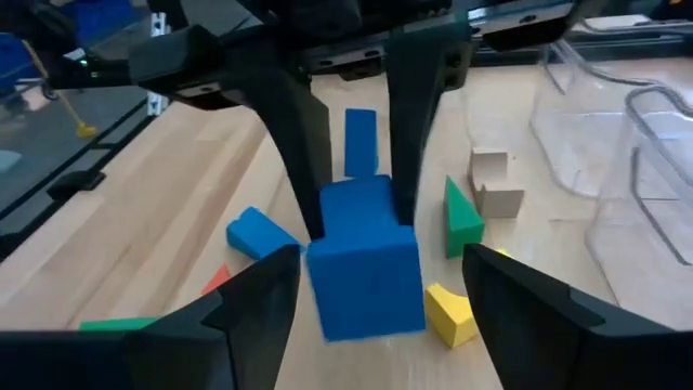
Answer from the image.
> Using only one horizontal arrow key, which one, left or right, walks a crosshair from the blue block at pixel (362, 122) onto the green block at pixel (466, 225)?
right
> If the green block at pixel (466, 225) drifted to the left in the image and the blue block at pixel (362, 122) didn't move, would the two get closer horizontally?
yes
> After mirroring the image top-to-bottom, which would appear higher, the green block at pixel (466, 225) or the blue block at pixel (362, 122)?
the green block
